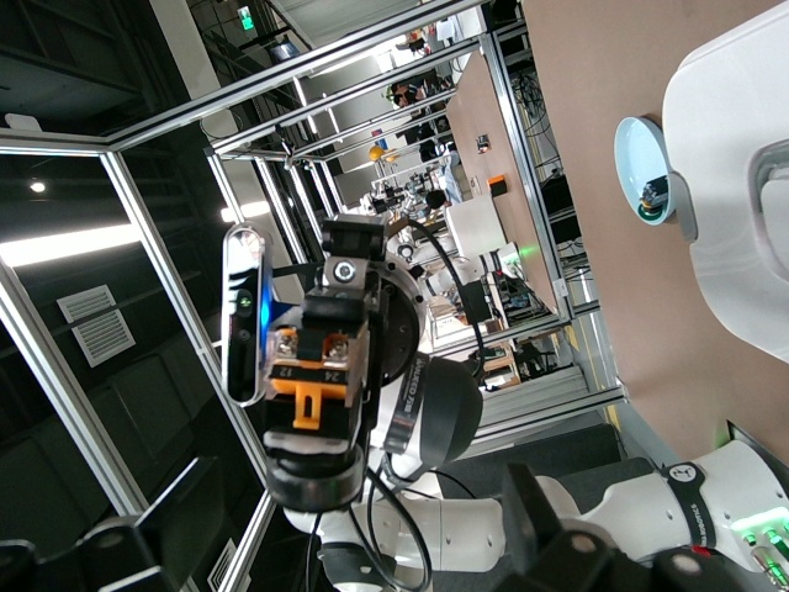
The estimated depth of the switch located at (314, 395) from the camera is 13.2 cm.
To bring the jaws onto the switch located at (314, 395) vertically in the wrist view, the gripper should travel 3.6 cm up.
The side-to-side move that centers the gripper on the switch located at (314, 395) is 1.2 cm left.
